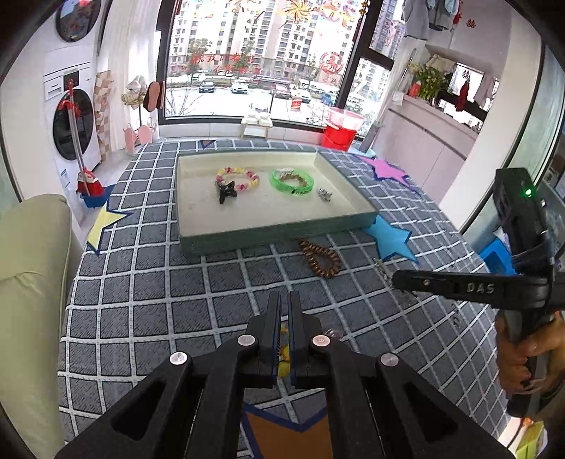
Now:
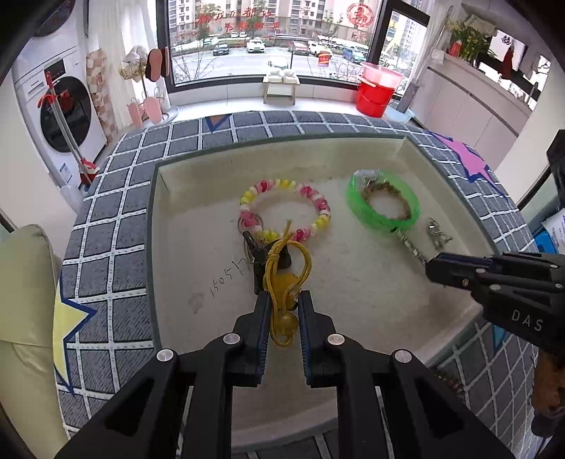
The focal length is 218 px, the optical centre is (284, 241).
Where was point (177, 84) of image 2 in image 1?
[166, 117]
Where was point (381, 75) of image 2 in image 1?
[344, 118]
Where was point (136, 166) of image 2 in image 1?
[159, 159]
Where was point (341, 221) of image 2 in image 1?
[265, 186]
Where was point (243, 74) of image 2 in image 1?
[224, 115]
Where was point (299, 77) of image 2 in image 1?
[273, 120]
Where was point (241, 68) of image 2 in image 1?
[223, 108]
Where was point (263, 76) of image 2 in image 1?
[242, 118]
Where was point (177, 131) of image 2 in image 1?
[183, 146]
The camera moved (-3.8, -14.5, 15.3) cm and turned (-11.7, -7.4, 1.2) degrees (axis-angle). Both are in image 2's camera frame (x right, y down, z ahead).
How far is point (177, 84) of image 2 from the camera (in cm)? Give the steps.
In image 1: (166, 117)
Lens distortion: too large to triangulate
Depth by eye ≈ 129.6 cm
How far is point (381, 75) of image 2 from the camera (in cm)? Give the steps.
In image 1: (344, 118)
Lens distortion: too large to triangulate
Depth by eye ≈ 119.5 cm
